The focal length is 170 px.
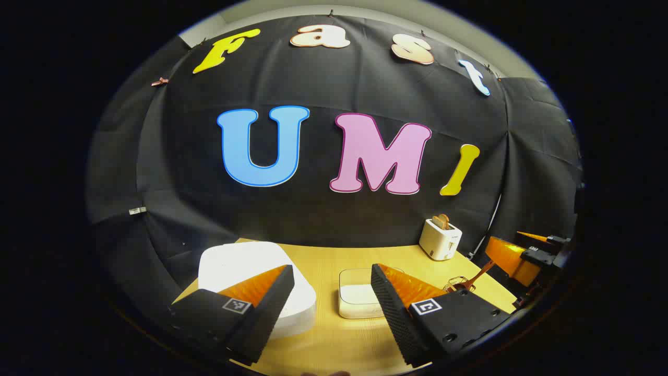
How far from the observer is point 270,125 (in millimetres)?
472

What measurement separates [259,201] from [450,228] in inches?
33.27

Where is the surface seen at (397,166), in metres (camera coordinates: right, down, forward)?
(0.226, -0.107, 0.558)

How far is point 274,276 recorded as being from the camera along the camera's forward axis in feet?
0.353

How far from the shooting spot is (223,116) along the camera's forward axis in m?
0.429

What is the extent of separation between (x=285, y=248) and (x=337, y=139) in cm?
56.8

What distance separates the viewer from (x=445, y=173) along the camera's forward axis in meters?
0.584

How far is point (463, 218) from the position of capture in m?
0.665

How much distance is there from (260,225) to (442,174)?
2.610 feet

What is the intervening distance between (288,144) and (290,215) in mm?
304

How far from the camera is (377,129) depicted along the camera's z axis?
0.496 metres

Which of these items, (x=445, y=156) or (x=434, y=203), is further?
(x=434, y=203)

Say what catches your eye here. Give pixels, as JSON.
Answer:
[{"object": "brown wooden spoon", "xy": [482, 271]}, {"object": "wire chopstick holder", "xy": [459, 284]}]

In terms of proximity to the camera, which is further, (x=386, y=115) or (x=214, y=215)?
(x=214, y=215)

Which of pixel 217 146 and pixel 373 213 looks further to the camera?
pixel 373 213

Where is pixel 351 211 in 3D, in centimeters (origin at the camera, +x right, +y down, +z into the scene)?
(6.8, 8.0, 63.6)

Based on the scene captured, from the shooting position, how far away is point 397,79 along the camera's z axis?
0.422 m

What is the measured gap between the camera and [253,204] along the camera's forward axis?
592 millimetres
